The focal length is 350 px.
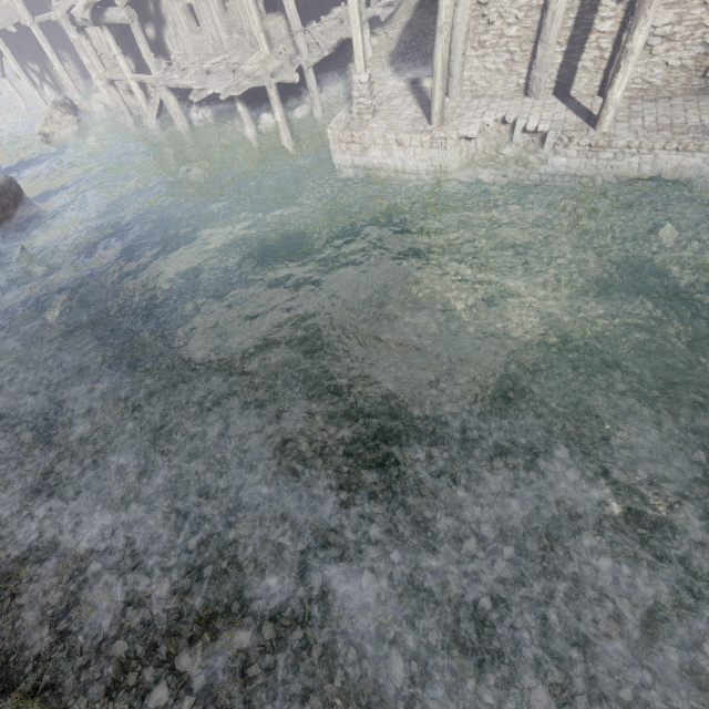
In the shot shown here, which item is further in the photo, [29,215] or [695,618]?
[29,215]

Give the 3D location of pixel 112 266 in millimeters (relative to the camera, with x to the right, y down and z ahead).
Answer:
(-8685, -3160, 12719)

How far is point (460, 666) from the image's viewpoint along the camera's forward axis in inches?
191

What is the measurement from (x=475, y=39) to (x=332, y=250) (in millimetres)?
8030

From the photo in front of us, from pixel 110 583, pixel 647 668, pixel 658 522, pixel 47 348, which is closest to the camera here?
pixel 647 668

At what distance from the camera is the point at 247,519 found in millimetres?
6457

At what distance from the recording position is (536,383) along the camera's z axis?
7332 millimetres

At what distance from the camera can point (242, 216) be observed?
13.1 m

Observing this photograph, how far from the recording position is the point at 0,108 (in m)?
28.5

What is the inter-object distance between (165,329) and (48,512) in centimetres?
502

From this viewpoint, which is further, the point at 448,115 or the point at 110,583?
the point at 448,115

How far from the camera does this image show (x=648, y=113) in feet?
33.2

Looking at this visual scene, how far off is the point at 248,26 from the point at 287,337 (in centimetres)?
1430

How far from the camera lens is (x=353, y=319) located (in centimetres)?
919

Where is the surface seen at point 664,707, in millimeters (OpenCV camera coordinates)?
(3814, 4347, 4367)

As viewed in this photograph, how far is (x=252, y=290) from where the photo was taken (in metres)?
10.6

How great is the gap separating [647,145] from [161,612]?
14.9 m

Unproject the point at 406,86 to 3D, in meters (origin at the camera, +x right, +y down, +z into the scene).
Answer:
(1.94, -10.08, 13.36)

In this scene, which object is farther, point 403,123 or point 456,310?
point 403,123

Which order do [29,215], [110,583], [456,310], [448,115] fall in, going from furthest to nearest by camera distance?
1. [29,215]
2. [448,115]
3. [456,310]
4. [110,583]

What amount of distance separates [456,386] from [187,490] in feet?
19.4

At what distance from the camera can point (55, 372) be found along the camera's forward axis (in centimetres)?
974

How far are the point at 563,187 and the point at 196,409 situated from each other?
39.4 feet
